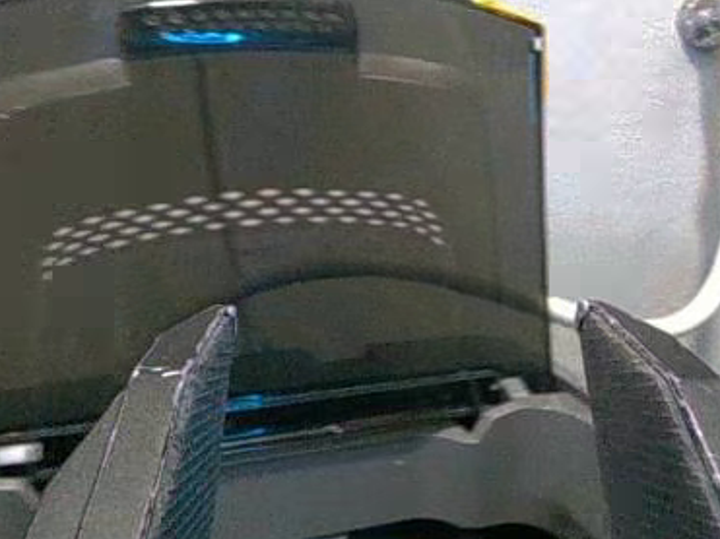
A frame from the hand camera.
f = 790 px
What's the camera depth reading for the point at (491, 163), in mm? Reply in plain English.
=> 559 millimeters, roughly.
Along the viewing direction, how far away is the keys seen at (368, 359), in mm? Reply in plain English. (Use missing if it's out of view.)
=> missing
